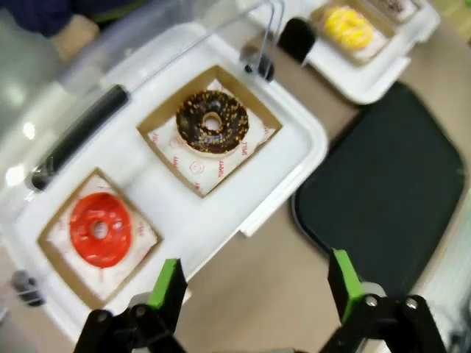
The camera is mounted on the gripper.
The sprinkled chocolate donut @ (x=203, y=106) — how wide is it in reality, in cm? No need to be exact.
Answer:
9
Figure out whether the white tray @ (x=363, y=84) or the sprinkled chocolate donut @ (x=203, y=106) is nearer the camera.
Answer:
sprinkled chocolate donut
Not the pixel distance, the real one: how far is the cardboard holder @ (x=53, y=254) from the sprinkled chocolate donut @ (x=203, y=106), in cm? No need to be exact.
Answer:
29
From this vantage point, how far off is the yellow donut @ (x=350, y=29), in cm? No need to be exact.
Answer:
38
